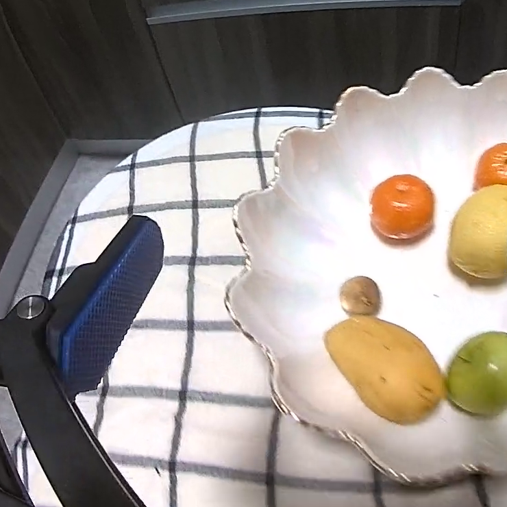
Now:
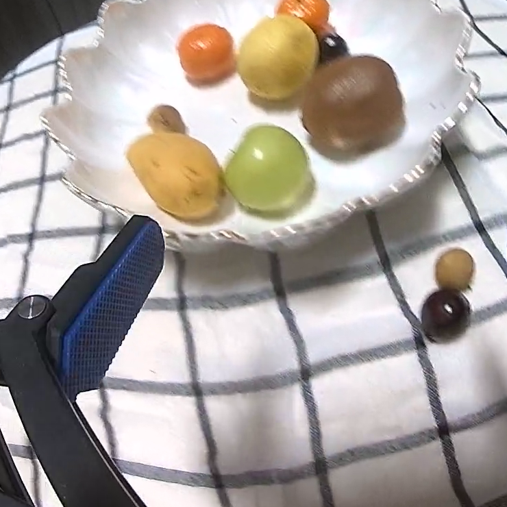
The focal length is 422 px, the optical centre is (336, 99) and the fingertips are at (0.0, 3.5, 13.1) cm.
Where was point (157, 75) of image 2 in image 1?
[341, 225]
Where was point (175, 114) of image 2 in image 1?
[375, 289]
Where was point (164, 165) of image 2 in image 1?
[392, 380]
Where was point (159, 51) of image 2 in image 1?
[344, 195]
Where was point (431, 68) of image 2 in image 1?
out of view
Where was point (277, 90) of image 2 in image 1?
[490, 273]
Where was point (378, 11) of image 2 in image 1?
out of view
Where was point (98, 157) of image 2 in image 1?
[285, 342]
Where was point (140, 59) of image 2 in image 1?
[322, 205]
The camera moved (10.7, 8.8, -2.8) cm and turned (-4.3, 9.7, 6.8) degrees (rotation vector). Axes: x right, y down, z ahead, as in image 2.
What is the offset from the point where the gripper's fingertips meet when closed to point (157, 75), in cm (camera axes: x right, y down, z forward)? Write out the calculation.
Match in image 1: (341, 225)
Lens distortion: too large to triangulate
Depth by eye ≈ 32.5 cm
Right of the camera ≈ -14.6 cm
Down from the camera ≈ -2.0 cm
From the fingertips = (right, down, depth) − fingertips = (-14.6, -2.0, 32.5) − (0.0, 3.5, 13.1) = (-14.6, -5.5, 19.4) cm
Between the fingers? no
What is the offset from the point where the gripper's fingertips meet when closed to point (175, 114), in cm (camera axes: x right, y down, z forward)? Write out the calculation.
Match in image 1: (375, 289)
Lens distortion: too large to triangulate
Depth by eye ≈ 27.8 cm
Right of the camera ≈ -11.2 cm
Down from the camera ≈ 1.0 cm
From the fingertips = (right, down, depth) − fingertips = (-11.2, 1.0, 27.8) − (0.0, 3.5, 13.1) = (-11.2, -2.5, 14.7) cm
Between the fingers? no
